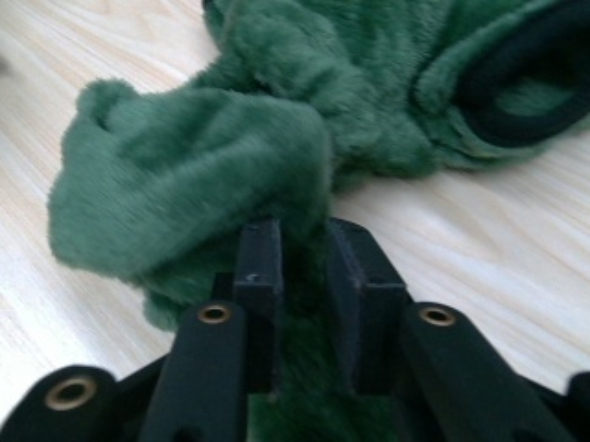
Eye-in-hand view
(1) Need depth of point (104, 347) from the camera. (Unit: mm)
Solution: 130
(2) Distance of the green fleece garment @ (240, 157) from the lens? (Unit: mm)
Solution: 88
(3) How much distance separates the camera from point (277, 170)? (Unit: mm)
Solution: 91
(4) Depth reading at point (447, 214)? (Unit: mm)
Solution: 161
